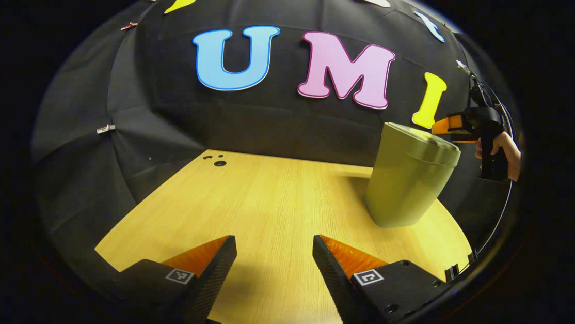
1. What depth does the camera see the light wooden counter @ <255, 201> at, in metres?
That's 0.472 metres.
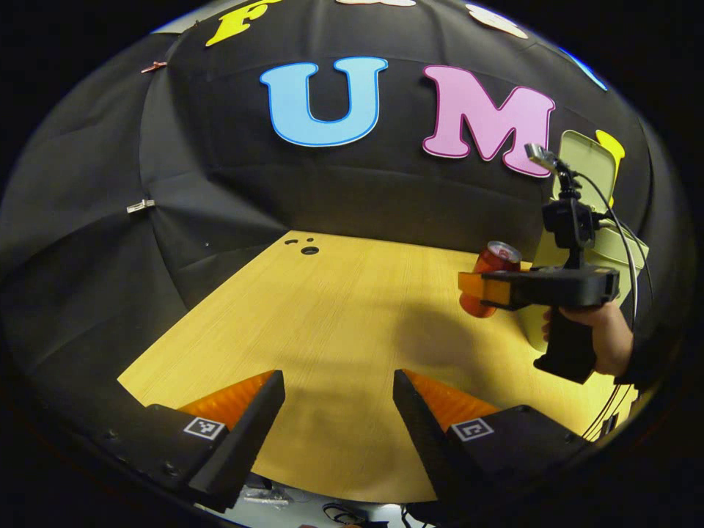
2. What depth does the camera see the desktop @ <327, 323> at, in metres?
That's 0.430 metres.
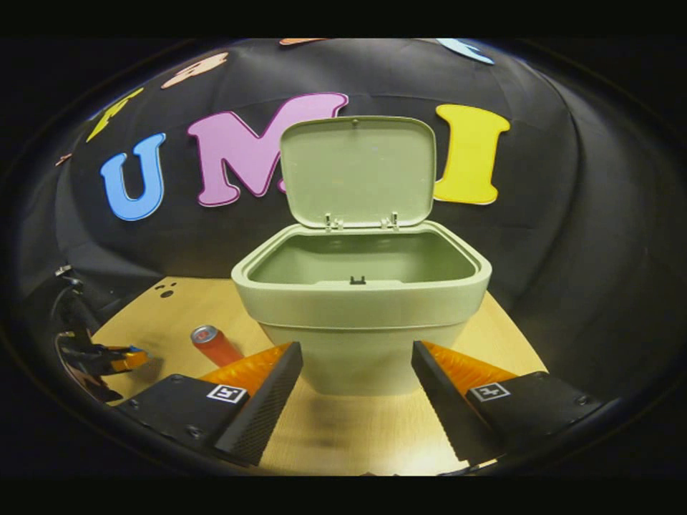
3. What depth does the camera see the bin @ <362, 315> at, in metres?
That's 0.138 metres.
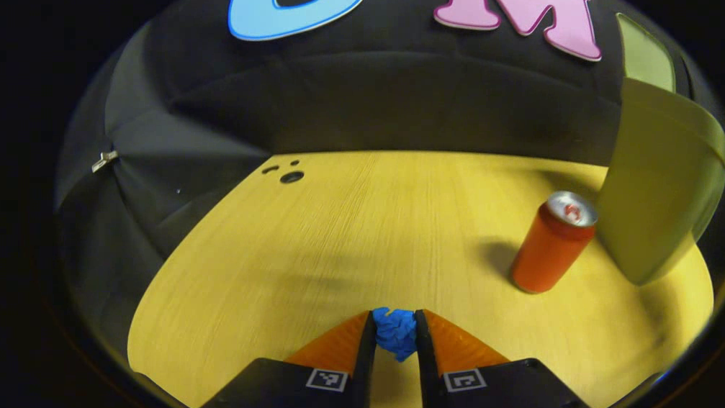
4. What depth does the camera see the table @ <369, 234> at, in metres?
That's 0.307 metres.
